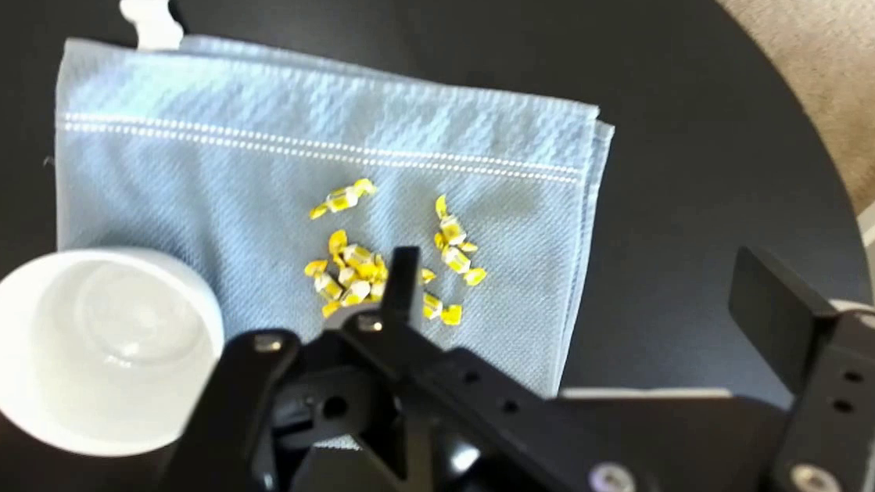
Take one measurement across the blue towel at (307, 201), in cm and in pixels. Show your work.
Physical size: about 42.3 cm
Opposite edges: (55, 154), (587, 254)
Apparent size = sqrt((587 - 55)^2 + (254 - 154)^2) = 541 px
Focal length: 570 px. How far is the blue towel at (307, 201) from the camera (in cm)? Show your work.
Distance from the camera = focal length * physical size / apparent size = 570 * 42.3 / 541 = 44.6 cm
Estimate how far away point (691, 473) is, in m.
0.080
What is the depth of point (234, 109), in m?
0.432
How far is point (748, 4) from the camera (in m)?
1.325
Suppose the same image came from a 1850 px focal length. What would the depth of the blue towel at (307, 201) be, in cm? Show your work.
Distance from the camera = focal length * physical size / apparent size = 1850 * 42.3 / 541 = 144.6 cm
